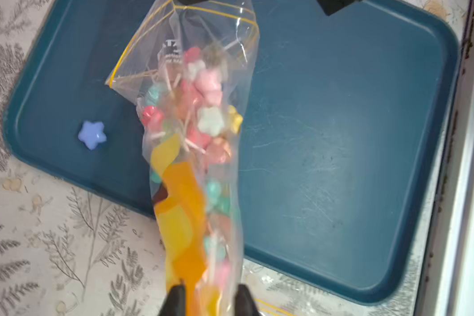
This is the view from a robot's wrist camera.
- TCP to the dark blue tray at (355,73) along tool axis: 22.1 centimeters
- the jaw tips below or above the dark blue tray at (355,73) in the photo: Below
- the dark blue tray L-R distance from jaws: Right by 14.1 centimeters
